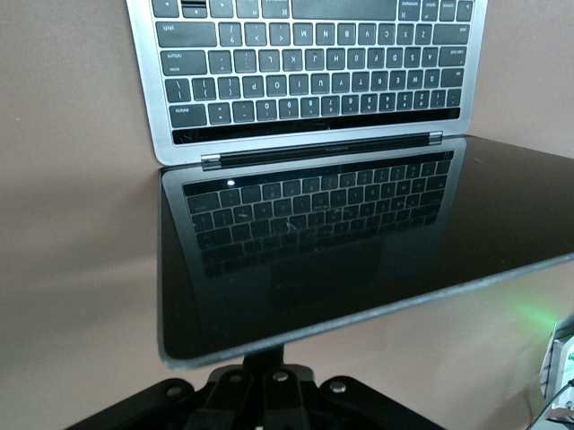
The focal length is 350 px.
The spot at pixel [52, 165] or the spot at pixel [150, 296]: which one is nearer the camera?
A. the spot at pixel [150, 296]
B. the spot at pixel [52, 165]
B. the spot at pixel [52, 165]
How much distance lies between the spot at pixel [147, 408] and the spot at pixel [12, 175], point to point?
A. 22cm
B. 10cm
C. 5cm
A. 22cm
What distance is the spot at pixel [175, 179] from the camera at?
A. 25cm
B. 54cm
A. 25cm
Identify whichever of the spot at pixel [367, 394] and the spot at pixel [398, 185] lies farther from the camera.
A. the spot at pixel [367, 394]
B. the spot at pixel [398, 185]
B. the spot at pixel [398, 185]
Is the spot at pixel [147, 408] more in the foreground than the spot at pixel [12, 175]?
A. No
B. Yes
B. Yes
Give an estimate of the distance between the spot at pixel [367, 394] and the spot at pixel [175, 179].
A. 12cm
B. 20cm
B. 20cm
